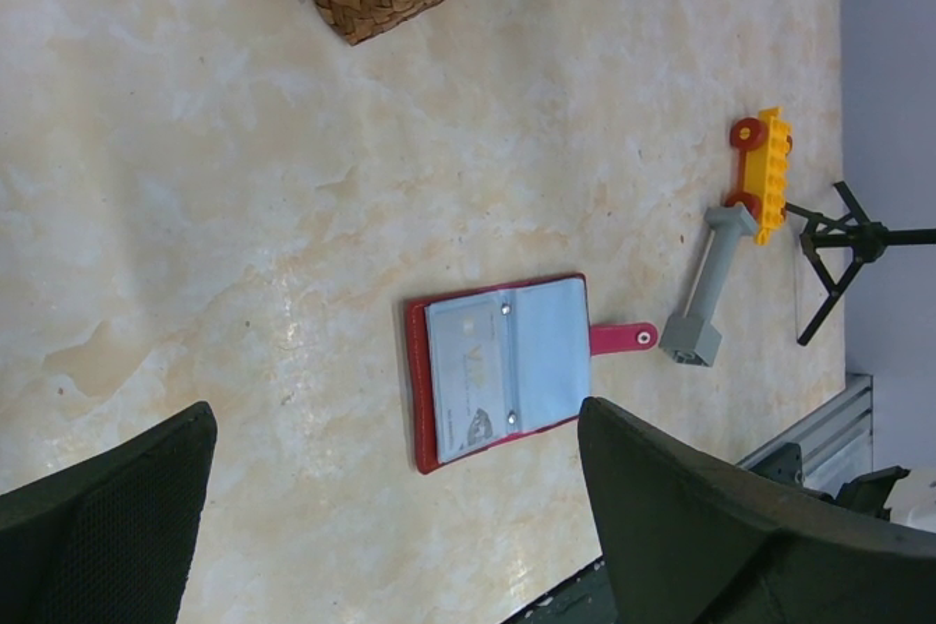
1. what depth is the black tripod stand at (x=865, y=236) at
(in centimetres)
Approximately 56.5cm.
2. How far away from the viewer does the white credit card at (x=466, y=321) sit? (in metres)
Approximately 0.365m.
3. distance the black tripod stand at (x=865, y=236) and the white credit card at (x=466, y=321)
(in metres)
Approximately 0.457m.
